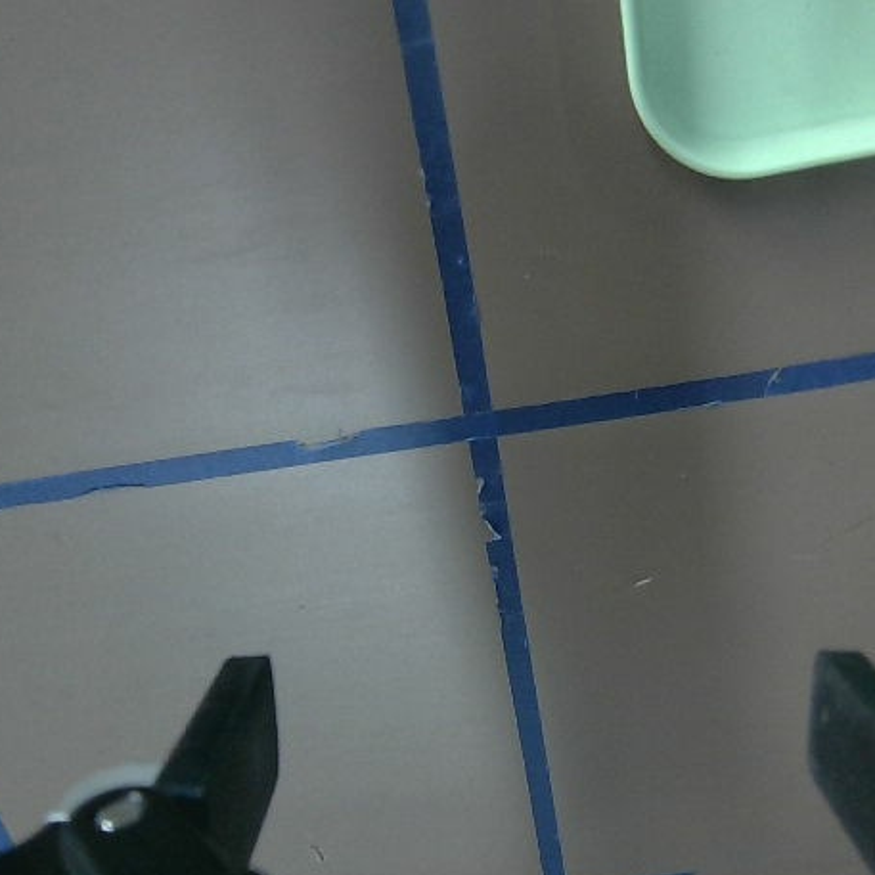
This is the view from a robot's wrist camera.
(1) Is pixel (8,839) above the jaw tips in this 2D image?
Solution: no
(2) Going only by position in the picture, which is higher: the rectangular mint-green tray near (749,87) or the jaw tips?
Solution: the rectangular mint-green tray near (749,87)
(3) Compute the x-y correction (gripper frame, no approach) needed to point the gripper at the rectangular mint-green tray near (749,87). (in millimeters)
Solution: 65 millimeters right, then 122 millimeters up
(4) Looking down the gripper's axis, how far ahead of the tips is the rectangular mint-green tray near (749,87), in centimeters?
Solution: 13.1 centimeters
